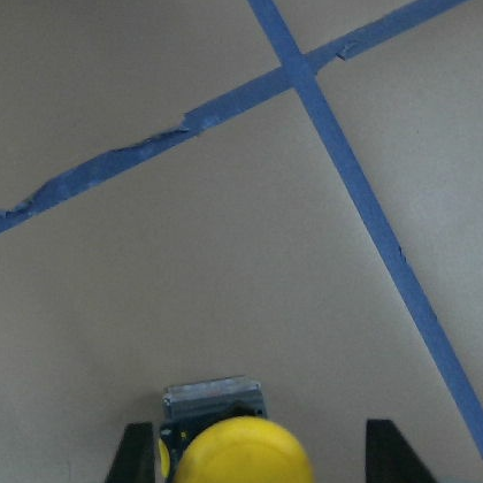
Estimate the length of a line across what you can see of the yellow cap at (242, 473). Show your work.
Physical span: about 3.6 cm
Edges: (176, 473), (312, 473)
Span in the image = 312 - 176 = 136 px
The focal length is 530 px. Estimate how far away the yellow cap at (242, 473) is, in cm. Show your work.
Distance from the camera = focal length * physical span / span in the image = 530 * 3.6 / 136 = 14.0 cm
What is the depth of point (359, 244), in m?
0.225
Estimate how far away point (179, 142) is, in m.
0.216
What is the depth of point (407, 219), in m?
0.227
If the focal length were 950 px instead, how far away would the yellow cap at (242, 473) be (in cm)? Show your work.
Distance from the camera = focal length * physical span / span in the image = 950 * 3.6 / 136 = 25.1 cm
